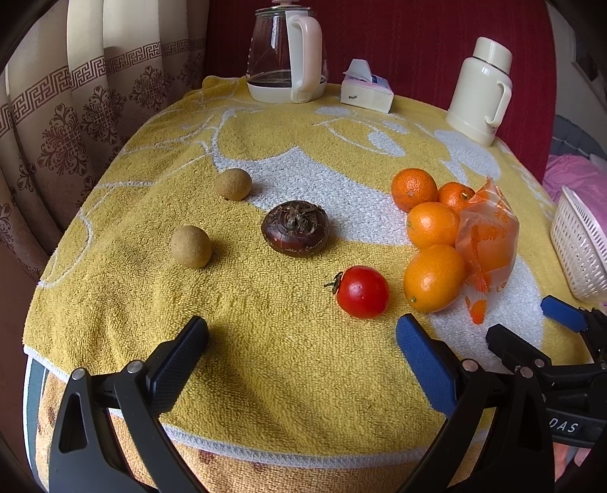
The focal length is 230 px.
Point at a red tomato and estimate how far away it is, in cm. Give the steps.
Pixel: (362, 292)
Edges: (338, 305), (385, 279)
Size in the image = √((385 - 338)² + (305 - 279)²) = 54 px
Actual size ≈ 2.7 cm
Distance = focal length · actual size / size in the image = 230 · 2.7 / 54 = 11.5 cm
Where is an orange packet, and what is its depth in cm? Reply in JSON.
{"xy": [488, 235], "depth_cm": 10.1}
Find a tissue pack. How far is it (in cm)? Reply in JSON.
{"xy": [366, 89], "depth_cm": 32.0}
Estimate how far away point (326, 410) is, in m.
0.090
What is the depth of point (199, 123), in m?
0.270
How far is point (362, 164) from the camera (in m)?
0.224
